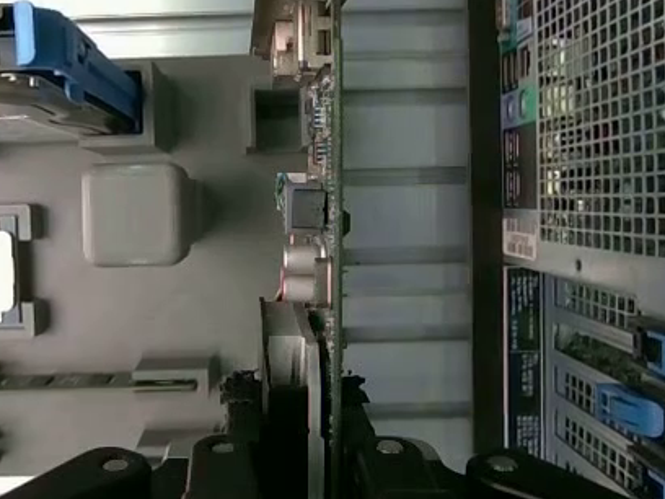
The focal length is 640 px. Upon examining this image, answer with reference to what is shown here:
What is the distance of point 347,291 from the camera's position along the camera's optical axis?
0.330 m

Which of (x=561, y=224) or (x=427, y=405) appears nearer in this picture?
(x=561, y=224)

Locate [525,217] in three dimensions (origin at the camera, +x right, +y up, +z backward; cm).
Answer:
(8.4, 1.4, -29.2)

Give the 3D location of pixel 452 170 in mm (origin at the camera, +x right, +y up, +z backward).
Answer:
(59, 40, -329)

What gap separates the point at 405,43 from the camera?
1.055 feet

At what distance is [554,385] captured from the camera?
316 mm

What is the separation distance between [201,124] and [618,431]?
0.217 m

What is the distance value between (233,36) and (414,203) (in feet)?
0.406

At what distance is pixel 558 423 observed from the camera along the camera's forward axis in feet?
1.033

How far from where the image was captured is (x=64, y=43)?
0.164 m

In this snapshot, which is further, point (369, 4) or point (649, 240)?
point (369, 4)

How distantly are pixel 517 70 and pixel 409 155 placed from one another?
6.4cm

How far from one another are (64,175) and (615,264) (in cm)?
24.4

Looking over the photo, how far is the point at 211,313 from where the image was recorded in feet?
1.047

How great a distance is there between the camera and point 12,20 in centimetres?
15.8

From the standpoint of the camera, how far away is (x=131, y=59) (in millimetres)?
274

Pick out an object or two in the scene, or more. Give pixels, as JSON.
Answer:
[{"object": "gpu", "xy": [326, 141]}]

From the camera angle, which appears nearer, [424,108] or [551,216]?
[551,216]
